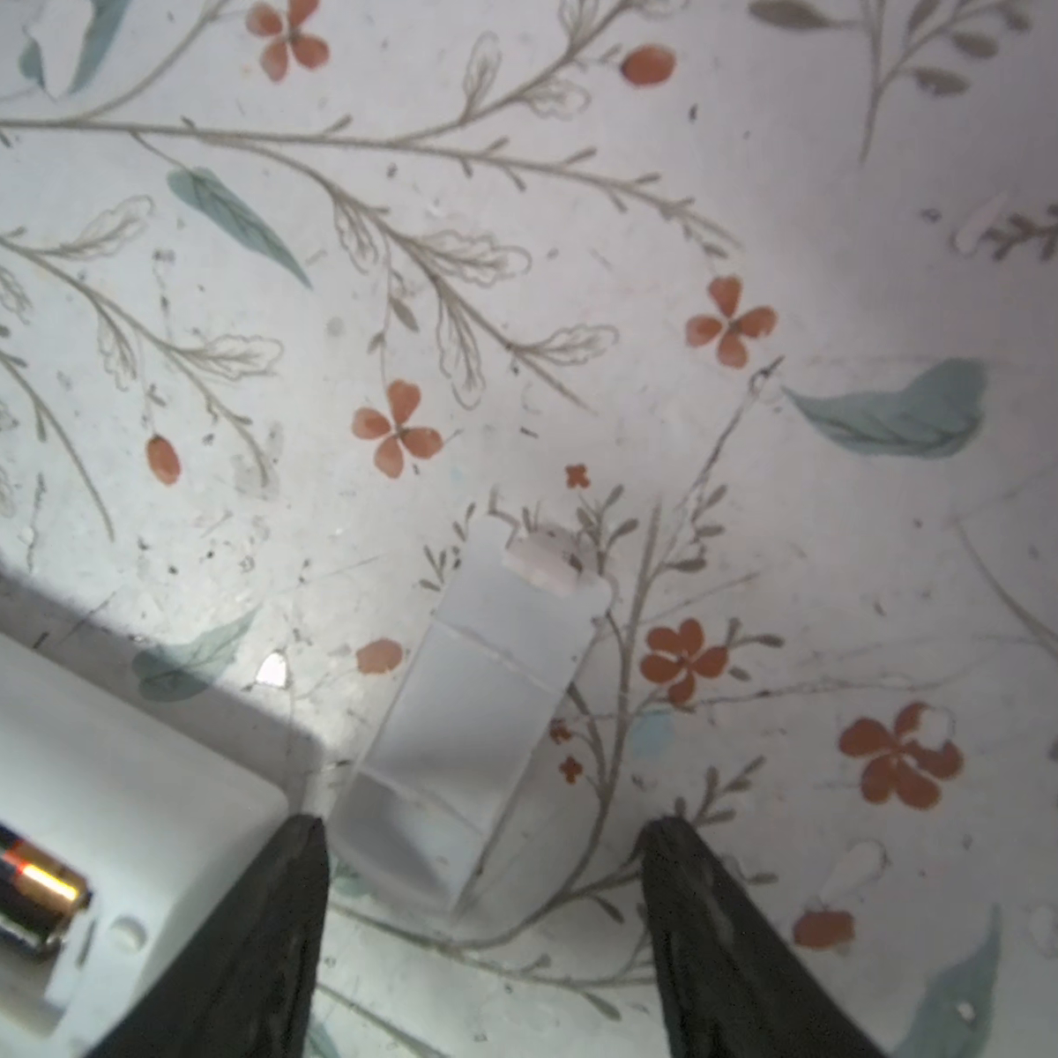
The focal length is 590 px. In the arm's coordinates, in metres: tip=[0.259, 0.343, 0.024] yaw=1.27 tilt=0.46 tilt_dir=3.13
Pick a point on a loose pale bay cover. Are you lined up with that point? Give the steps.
Loose pale bay cover: pixel (483, 697)
Where the gripper would land: (484, 830)
Offset right in the image ≈ 0.000 m
Offset up in the image ≈ 0.022 m
Image right, in the arm's axes = (cos(yaw), sin(yaw)) = (cos(1.27), sin(1.27)) = (0.296, 0.955)
Image up, in the arm's axes = (-sin(yaw), cos(yaw)) = (-0.955, 0.296)
Move = offset right × image right + offset up × image up = 0.000 × (0.296, 0.955) + 0.022 × (-0.955, 0.296) = (-0.021, 0.007) m
New position = tip + move = (0.259, 0.343) + (-0.021, 0.007) = (0.238, 0.350) m
Distance to move = √((-0.021)² + 0.007²) = 0.022 m
Lined up (within 0.02 m)? 0.022 ≥ 0.02, so no
